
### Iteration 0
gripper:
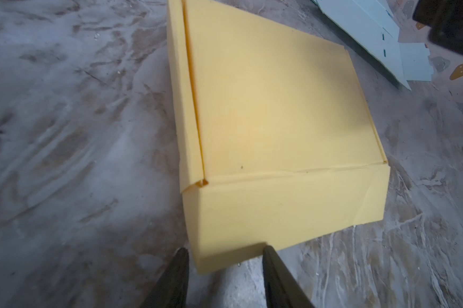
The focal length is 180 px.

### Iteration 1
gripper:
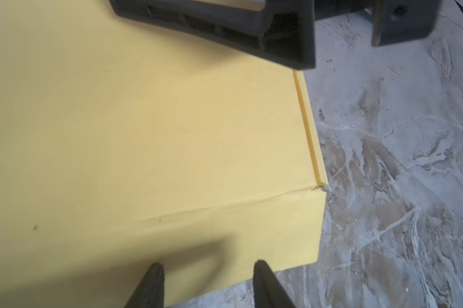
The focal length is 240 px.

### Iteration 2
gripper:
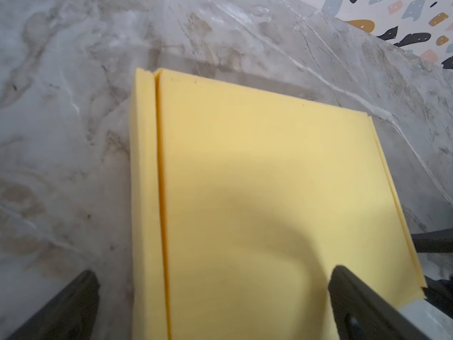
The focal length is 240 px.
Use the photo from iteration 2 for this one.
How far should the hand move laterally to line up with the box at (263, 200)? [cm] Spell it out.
two centimetres right
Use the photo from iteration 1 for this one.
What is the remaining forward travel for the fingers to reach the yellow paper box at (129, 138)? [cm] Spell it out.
three centimetres
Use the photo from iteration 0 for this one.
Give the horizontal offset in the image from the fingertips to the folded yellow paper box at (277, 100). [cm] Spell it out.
three centimetres right
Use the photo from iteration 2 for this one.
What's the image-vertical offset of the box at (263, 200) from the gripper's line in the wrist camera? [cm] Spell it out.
three centimetres up
